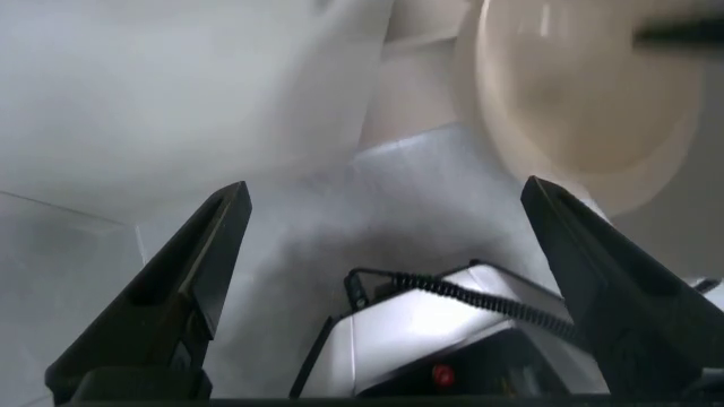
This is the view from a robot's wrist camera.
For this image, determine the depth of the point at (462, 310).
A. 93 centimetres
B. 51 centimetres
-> B
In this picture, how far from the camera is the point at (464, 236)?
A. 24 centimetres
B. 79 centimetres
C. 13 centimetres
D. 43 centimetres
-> B
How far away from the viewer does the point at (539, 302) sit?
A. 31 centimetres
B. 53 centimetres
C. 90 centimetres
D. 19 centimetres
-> B
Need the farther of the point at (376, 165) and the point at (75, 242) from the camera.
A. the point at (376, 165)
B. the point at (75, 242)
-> A
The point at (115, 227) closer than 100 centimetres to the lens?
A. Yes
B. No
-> A
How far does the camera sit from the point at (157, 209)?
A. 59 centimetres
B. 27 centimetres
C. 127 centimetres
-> A
